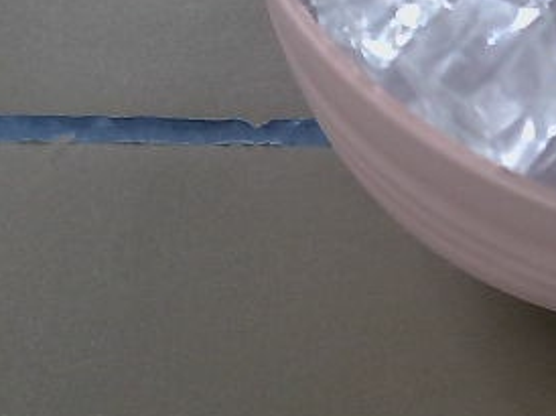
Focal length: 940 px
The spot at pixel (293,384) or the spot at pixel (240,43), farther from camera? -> the spot at pixel (240,43)
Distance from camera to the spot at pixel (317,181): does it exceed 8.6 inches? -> yes
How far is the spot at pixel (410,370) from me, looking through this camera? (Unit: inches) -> about 10.2 inches
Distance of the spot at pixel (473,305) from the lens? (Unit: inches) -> about 10.5 inches
